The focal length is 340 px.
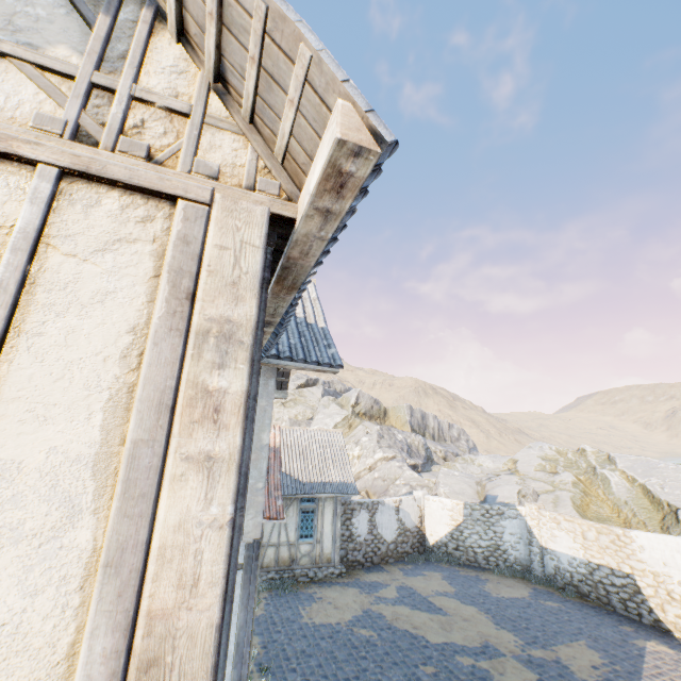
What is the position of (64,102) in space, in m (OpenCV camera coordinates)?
(-1.64, -1.41, 2.02)

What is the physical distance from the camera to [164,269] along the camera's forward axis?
6.04 feet

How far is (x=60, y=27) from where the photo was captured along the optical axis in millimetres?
2156

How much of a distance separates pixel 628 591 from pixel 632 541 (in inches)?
71.6

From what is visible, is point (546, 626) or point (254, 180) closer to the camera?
point (254, 180)

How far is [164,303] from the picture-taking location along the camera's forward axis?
179cm

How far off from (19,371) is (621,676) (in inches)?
577

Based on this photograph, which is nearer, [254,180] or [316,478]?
[254,180]

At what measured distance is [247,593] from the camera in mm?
5914

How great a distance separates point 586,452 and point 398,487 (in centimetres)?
1339

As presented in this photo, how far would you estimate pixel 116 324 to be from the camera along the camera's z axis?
67.9 inches

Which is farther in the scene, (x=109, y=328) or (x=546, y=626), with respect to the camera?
(x=546, y=626)

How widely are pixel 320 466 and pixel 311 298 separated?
426 inches

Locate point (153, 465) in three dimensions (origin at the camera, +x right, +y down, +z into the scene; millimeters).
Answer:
(-871, 583, 1588)

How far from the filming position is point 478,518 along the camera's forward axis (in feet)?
59.0

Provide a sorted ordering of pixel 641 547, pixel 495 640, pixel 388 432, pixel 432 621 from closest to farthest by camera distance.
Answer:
1. pixel 495 640
2. pixel 432 621
3. pixel 641 547
4. pixel 388 432

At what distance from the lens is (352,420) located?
40062 mm

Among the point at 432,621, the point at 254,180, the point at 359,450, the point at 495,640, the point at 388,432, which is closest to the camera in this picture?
the point at 254,180

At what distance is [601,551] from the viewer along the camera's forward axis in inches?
537

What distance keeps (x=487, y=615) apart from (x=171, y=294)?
1569 centimetres

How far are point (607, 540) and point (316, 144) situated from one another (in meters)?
18.2

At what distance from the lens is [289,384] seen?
2085 inches

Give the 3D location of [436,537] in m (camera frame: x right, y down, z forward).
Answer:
(5.31, 10.88, 18.77)
